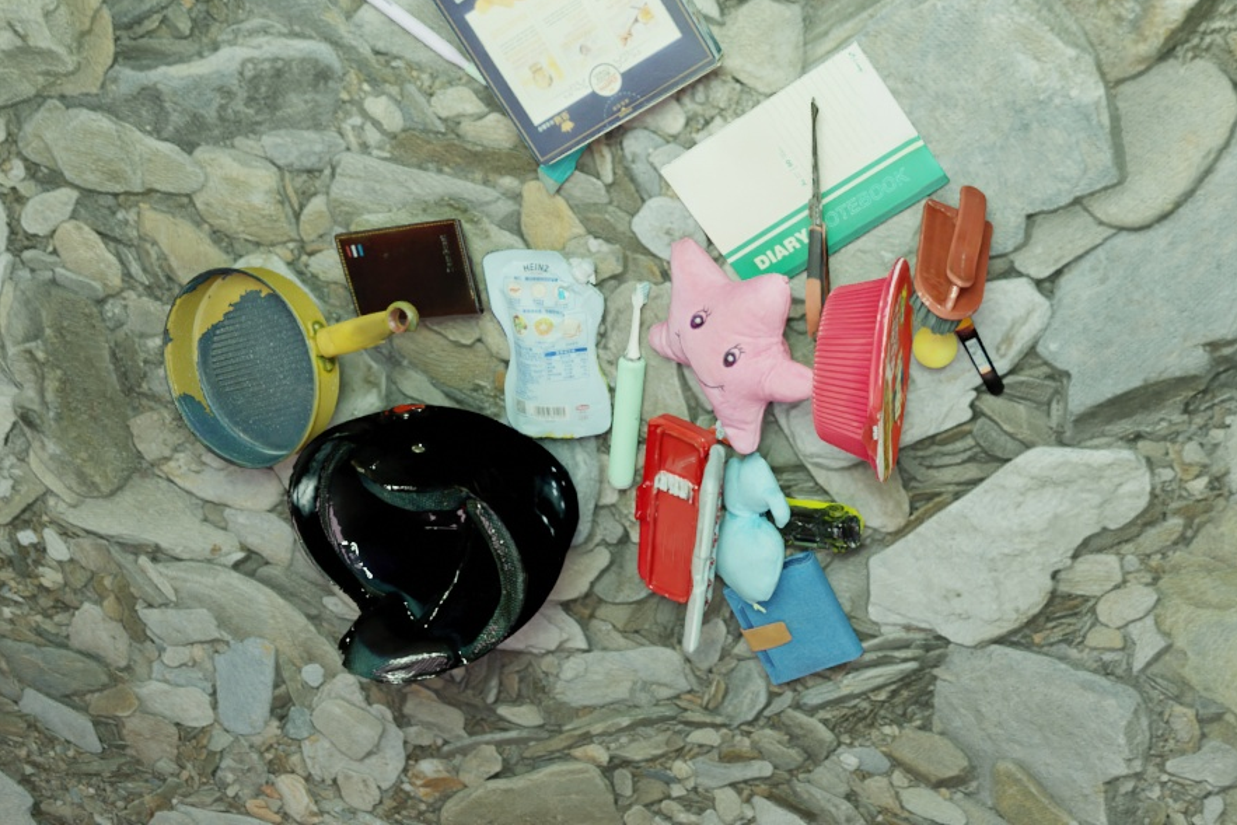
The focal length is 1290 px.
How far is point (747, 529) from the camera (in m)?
1.232
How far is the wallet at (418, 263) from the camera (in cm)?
119.6
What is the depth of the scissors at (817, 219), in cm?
109.7
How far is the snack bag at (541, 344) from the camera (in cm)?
122.5
